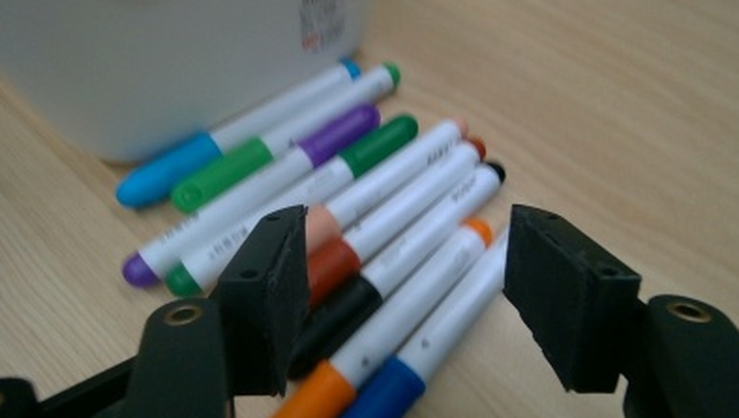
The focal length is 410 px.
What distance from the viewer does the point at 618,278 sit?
6.7cm

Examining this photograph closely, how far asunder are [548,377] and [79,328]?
0.607ft

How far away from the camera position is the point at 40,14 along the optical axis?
118 mm

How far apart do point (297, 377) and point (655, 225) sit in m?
0.184

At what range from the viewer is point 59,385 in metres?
0.148

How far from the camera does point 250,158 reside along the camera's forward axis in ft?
0.609

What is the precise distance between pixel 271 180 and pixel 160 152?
0.053 meters

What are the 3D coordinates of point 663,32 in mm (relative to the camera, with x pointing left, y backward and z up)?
(-204, -278, 122)

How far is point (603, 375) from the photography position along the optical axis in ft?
0.241

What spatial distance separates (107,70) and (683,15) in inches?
14.30

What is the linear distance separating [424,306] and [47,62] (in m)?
0.154

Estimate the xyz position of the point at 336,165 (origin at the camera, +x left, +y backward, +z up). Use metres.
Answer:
(0.015, -0.187, 0.020)

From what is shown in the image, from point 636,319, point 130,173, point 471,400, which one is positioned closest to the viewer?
point 636,319

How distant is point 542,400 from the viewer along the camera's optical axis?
0.158 metres

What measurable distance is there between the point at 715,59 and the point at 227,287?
13.46 inches

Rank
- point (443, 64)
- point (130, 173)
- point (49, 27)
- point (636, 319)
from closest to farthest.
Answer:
point (636, 319)
point (49, 27)
point (130, 173)
point (443, 64)

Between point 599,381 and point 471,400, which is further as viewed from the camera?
point 471,400

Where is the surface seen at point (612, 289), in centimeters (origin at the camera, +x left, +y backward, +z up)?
(-4.1, -6.7, -1.3)

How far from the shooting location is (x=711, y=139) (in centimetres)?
23.1

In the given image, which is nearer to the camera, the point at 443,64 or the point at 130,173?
the point at 130,173

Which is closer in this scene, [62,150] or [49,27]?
[49,27]

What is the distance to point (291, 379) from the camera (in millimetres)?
149

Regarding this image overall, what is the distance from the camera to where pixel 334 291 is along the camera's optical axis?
161mm
